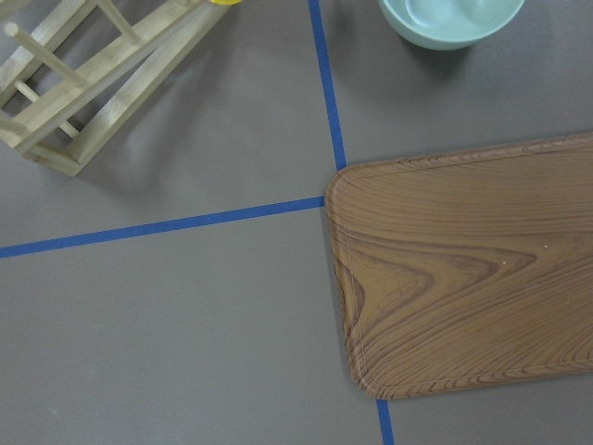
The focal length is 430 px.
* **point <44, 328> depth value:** 406 millimeters
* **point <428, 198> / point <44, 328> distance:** 381 millimeters
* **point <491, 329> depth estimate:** 390 millimeters
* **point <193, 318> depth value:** 405 millimeters
